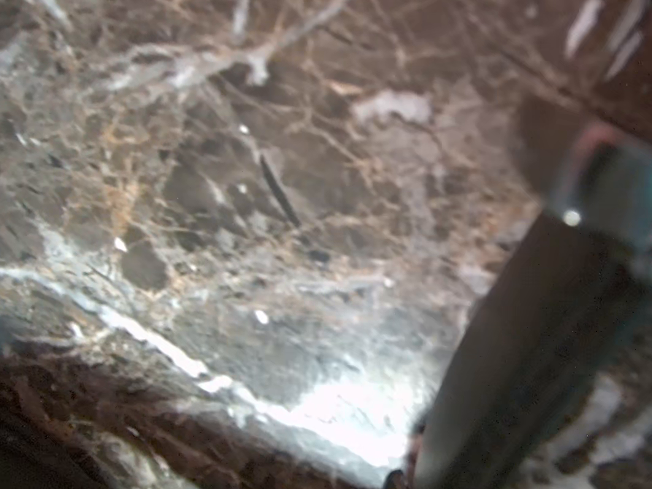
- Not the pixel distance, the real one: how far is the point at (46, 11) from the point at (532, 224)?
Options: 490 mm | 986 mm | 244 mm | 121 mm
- 121 mm
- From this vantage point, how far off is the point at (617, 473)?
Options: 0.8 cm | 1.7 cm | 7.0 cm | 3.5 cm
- 7.0 cm
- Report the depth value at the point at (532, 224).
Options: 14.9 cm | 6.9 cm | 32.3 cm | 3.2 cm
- 6.9 cm
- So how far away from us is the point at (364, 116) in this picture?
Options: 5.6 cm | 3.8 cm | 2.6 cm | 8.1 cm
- 8.1 cm
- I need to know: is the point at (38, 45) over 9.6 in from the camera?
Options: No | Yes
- No
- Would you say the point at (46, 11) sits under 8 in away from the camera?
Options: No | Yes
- Yes
